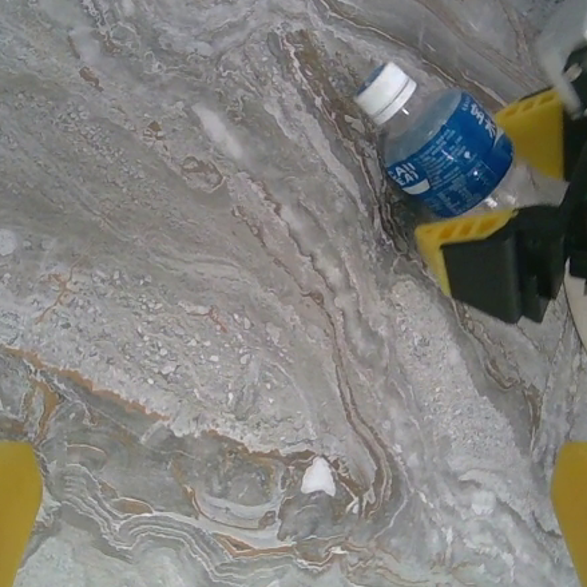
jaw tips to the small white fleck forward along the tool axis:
122mm.
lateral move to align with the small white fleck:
12mm to the right.
